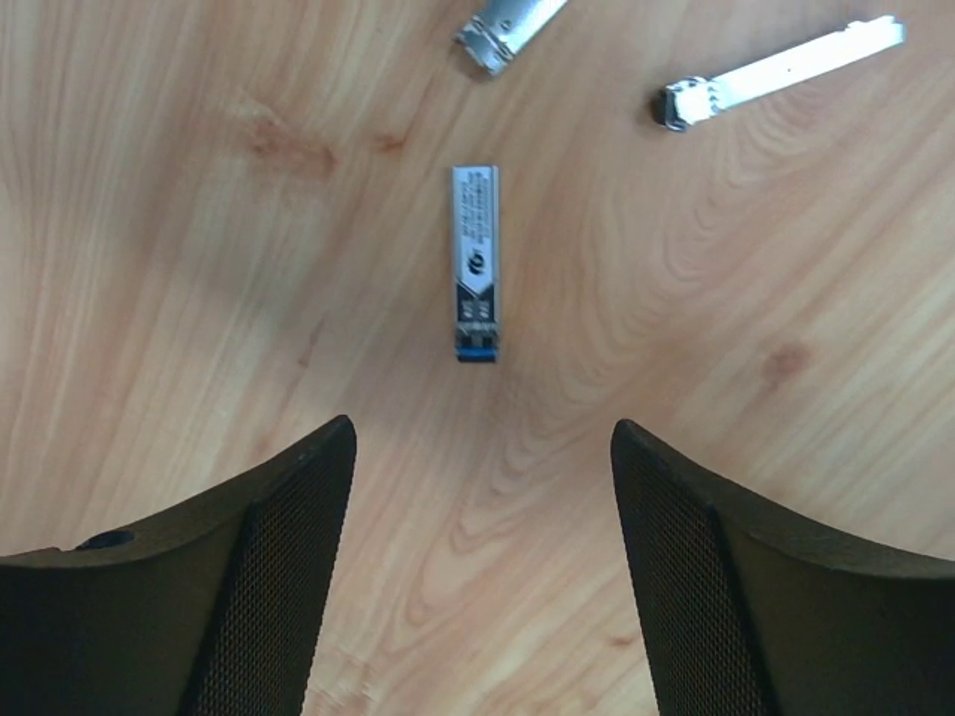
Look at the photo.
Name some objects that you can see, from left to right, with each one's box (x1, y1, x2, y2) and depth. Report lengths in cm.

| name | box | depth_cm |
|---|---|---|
| silver metal transceiver module | [452, 166, 500, 362] | 16.5 |
| silver metal transceiver module | [457, 0, 567, 76] | 14.6 |
| silver metal transceiver module | [654, 15, 906, 131] | 14.7 |

